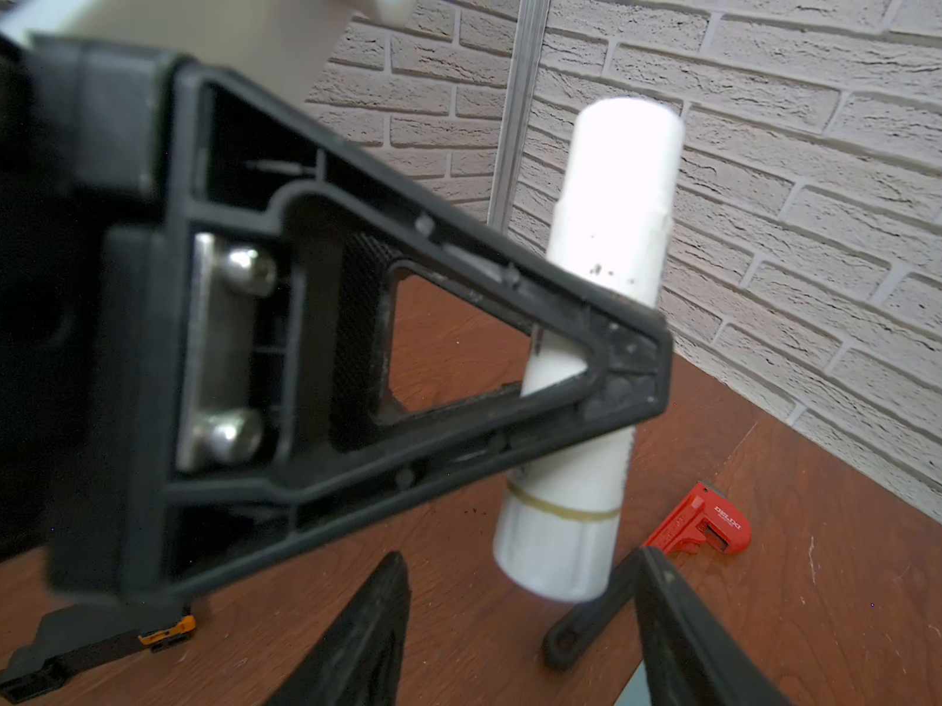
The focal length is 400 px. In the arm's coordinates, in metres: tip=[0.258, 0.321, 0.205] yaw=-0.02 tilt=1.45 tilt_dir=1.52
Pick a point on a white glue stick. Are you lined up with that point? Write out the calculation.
White glue stick: at (609, 239)
Spot straight below the gripper: (516, 570)
Offset right in the picture ≈ 0.006 m
Offset up in the picture ≈ 0.022 m
Picture right, in the arm's axes = (cos(yaw), sin(yaw)) = (cos(-0.02), sin(-0.02)) = (1.000, -0.020)
Picture up, in the arm's axes = (-sin(yaw), cos(yaw)) = (0.020, 1.000)
Move = offset right × picture right + offset up × picture up = 0.006 × (1.000, -0.020) + 0.022 × (0.020, 1.000) = (0.006, 0.022) m
Goal = tip + move = (0.258, 0.321) + (0.006, 0.022) = (0.264, 0.343) m
Distance to move = √(0.006² + 0.022²) = 0.023 m
Lined up (within 0.02 m)? 0.023 ≥ 0.02, so no
